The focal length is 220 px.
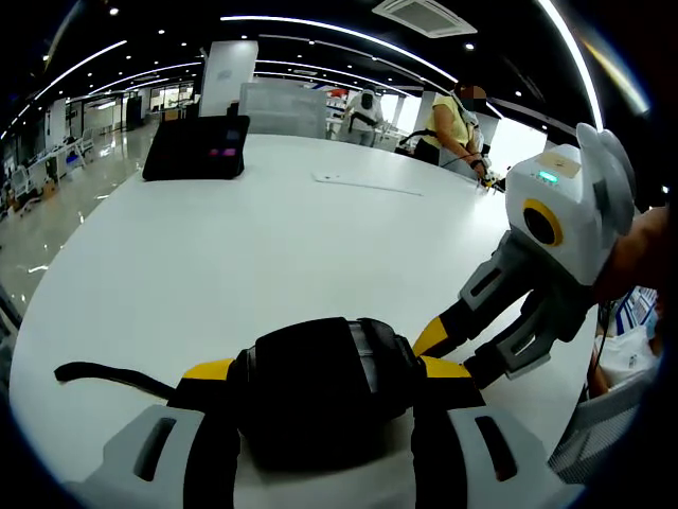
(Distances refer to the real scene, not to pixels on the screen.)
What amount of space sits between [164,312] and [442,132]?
5.138ft

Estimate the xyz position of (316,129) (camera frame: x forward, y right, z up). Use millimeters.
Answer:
(1032, -89, 673)

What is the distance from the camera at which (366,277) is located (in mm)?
248

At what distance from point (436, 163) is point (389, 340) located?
1.522m

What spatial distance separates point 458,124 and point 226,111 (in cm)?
463.8

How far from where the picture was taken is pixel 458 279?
0.283 m

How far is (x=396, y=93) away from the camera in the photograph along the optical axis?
512.1 centimetres

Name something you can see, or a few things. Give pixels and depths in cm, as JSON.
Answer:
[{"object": "black tape measure", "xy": [319, 407], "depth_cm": 6.3}]

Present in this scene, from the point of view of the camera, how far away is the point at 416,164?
1021 millimetres

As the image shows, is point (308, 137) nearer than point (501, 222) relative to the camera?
No

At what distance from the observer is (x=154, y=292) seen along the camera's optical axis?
16.4 cm

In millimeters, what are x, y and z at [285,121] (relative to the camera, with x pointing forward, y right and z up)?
(955, -240, 689)

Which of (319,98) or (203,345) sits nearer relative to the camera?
(203,345)

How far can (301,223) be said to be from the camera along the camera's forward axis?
31.1cm

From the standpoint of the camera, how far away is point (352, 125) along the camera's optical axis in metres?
2.283

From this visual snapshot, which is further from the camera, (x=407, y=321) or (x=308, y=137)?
(x=308, y=137)

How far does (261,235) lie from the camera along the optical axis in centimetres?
26.9

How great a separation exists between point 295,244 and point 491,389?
0.275 m
